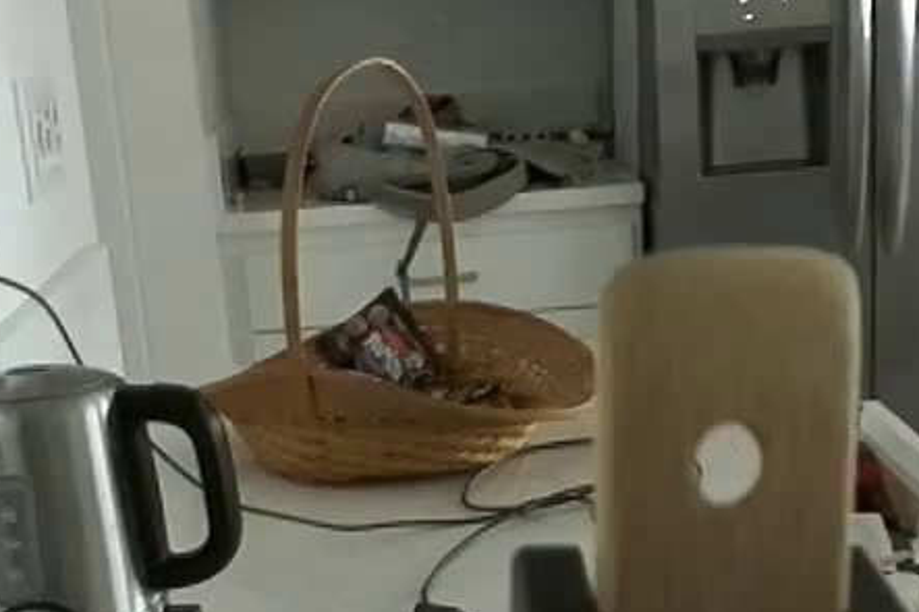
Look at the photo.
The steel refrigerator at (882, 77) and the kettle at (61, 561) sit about 223 cm from each other.
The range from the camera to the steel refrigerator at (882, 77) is 271 cm.
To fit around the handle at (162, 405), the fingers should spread 7 cm.
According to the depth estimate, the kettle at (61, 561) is 89 cm from the camera.
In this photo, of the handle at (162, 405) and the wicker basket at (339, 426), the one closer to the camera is the handle.
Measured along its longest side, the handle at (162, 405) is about 12 cm.
